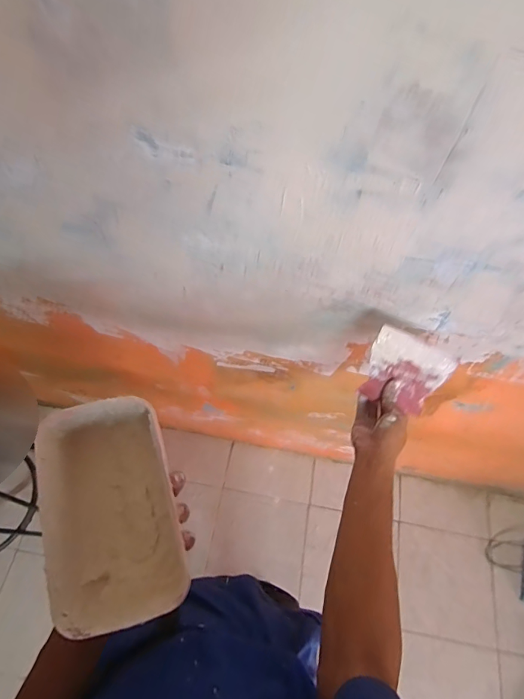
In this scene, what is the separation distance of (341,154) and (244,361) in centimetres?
50.7

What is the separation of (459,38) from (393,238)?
196 millimetres

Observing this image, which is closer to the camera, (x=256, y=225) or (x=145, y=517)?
(x=145, y=517)

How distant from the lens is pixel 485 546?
1.30 m

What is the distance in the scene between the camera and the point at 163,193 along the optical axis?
1.539 feet

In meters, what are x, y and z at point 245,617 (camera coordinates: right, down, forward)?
(-0.020, 0.321, 0.485)

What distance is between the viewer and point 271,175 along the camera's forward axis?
0.42 metres

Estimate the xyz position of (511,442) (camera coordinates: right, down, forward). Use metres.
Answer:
(0.589, 0.220, 0.959)

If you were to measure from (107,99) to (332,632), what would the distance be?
1.837 ft

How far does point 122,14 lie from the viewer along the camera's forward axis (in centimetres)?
31.7

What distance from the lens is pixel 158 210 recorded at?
49.3 centimetres

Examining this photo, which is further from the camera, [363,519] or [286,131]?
[363,519]

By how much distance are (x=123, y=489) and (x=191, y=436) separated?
102.2 cm

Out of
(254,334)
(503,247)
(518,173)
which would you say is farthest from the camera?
(254,334)

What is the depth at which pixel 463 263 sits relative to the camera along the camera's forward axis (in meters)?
0.48

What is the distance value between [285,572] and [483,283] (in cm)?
110.8

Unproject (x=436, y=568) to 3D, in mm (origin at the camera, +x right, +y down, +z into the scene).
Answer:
(552, 695, 1286)

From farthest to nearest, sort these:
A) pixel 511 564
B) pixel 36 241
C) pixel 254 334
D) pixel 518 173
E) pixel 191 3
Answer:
pixel 511 564 > pixel 254 334 > pixel 36 241 > pixel 518 173 > pixel 191 3

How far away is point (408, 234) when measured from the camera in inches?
17.82

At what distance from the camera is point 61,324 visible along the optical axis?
0.85 metres

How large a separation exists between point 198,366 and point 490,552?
44.52 inches

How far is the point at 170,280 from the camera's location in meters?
0.61

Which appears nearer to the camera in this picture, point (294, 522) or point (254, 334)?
point (254, 334)
